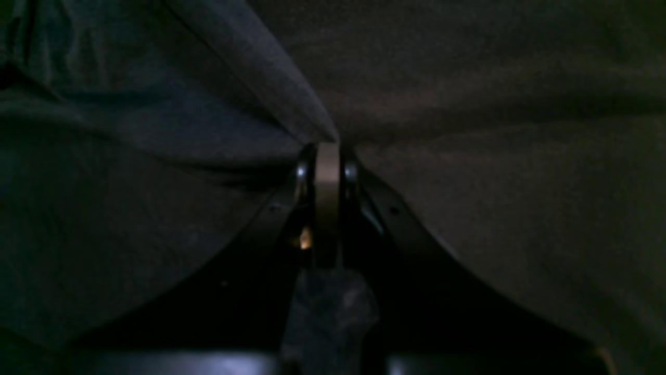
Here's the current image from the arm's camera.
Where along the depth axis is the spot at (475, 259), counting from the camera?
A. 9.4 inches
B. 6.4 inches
B
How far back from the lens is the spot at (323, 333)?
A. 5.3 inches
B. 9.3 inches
A
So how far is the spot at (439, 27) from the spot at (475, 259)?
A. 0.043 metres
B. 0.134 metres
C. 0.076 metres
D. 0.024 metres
B
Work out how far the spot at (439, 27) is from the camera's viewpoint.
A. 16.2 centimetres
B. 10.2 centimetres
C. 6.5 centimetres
A
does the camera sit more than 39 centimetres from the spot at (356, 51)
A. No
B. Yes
A
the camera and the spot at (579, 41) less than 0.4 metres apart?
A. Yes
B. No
A
